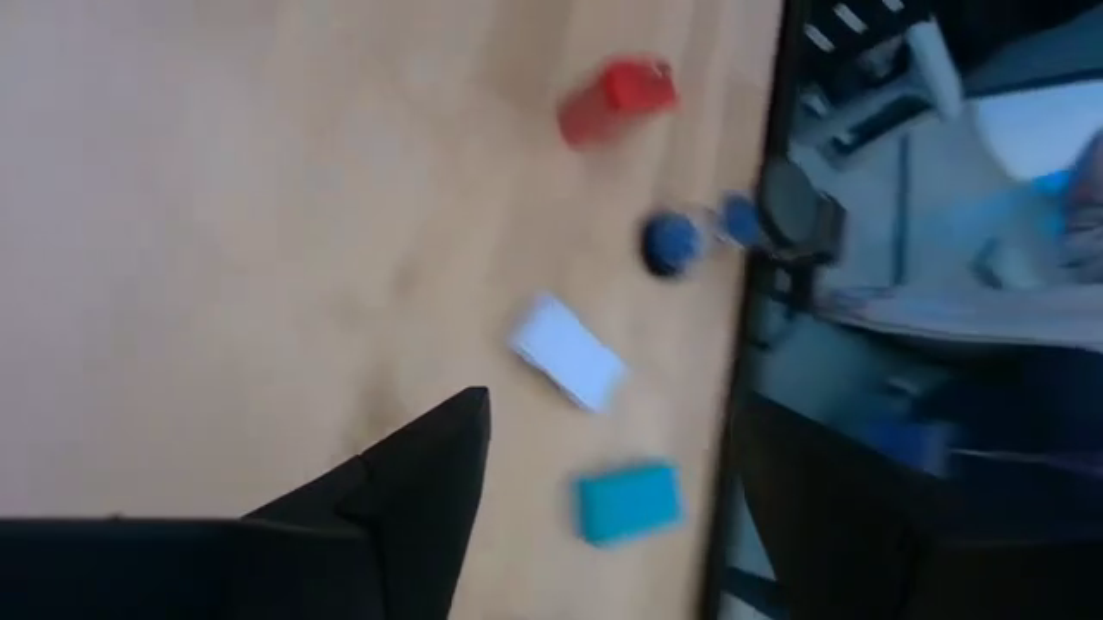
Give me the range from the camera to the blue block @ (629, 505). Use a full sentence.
From the viewpoint of this photo, the blue block @ (629, 505) is 311 millimeters away.

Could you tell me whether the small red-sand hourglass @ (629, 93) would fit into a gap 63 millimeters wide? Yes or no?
yes

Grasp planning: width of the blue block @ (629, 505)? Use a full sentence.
A gripper closing on the blue block @ (629, 505) needs an opening of about 38 millimeters.

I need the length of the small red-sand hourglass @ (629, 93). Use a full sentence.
Physically, the small red-sand hourglass @ (629, 93) is about 71 millimeters in length.

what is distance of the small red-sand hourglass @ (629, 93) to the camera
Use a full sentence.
The distance between the lens and the small red-sand hourglass @ (629, 93) is 301 millimeters.

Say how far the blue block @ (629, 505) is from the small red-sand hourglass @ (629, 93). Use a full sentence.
Measured point to point, the blue block @ (629, 505) and the small red-sand hourglass @ (629, 93) are 226 millimeters apart.

